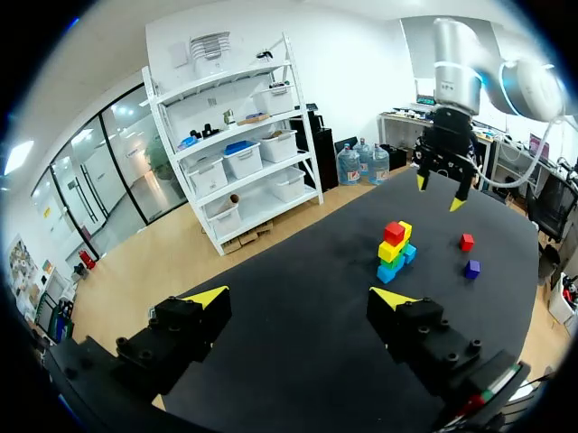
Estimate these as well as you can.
<question>Estimate the true distance between point (411, 144) and point (248, 138). (in feet) A rough figure will do. Format: JSON</question>
<answer>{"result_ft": 8}</answer>
<question>Point (411, 144) closer than point (283, 337)? Format: JSON</question>
<answer>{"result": false}</answer>
<question>How far is point (248, 138) from where the picture was taken? (in feet) A rough figure will do. Format: JSON</question>
<answer>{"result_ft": 6}</answer>
<question>Estimate the distance from the camera to point (141, 190). (in feet) A rough figure will do. Format: JSON</question>
<answer>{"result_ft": 7}</answer>
<question>Distance of point (171, 142) from the lens? (in feet) A rough figure will do. Format: JSON</question>
<answer>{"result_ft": 4}</answer>
<question>Give me the direct distance from point (235, 305) to point (141, 190). (in feet) A rough figure will do. Format: JSON</question>
<answer>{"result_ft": 10}</answer>
